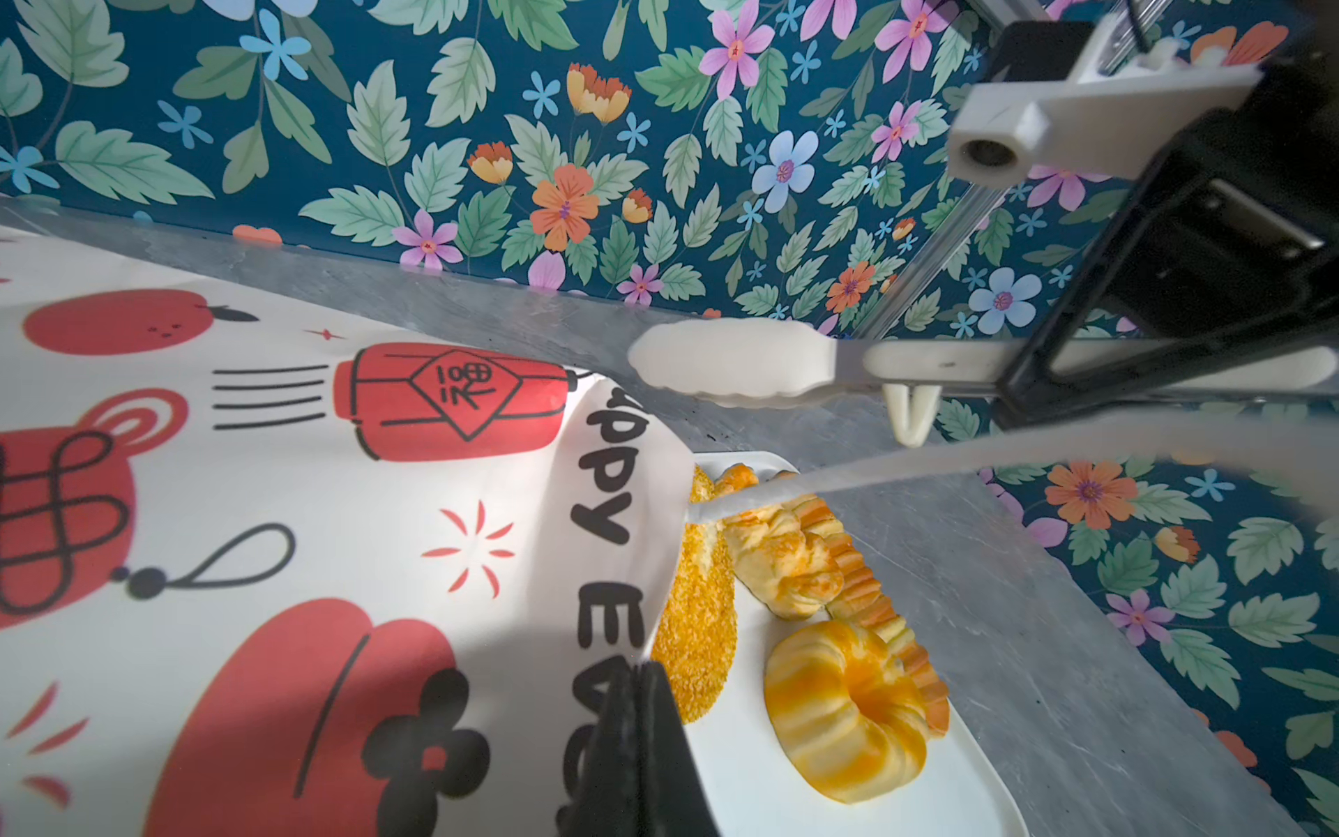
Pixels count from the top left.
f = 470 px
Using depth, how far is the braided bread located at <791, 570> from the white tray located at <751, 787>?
121 mm.
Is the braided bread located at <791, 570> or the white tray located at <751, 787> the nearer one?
The white tray.
